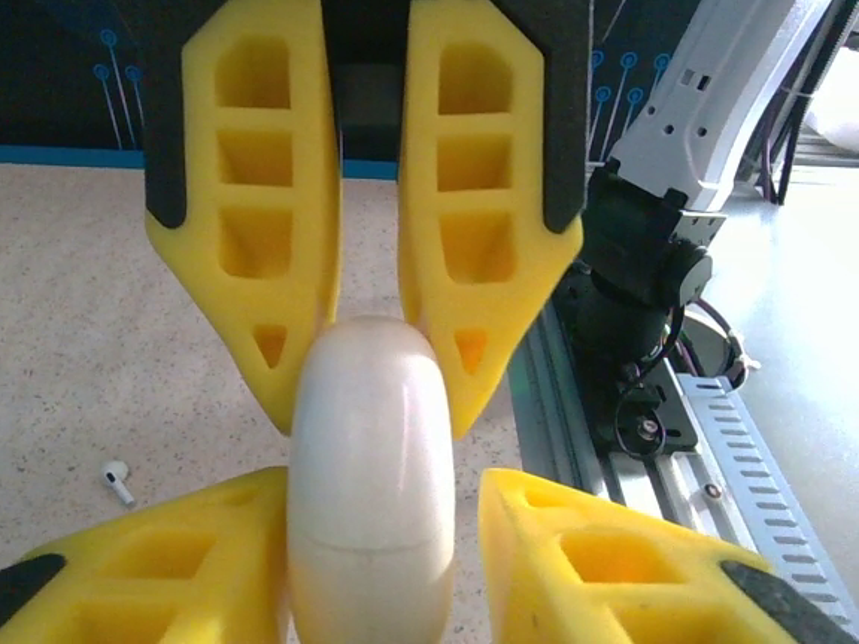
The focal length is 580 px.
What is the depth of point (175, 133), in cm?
8.0
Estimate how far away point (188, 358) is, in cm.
44.3
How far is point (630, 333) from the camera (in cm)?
41.5
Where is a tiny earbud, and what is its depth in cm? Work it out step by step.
Pixel: (115, 471)
Edge pixels: (112, 461), (121, 500)
Apparent size = √((121 - 112)² + (500 - 461)²) = 40 px
Physical size ≈ 2.6 cm
Depth = focal length × physical size / apparent size = 580 × 2.6 / 40 = 37.7 cm
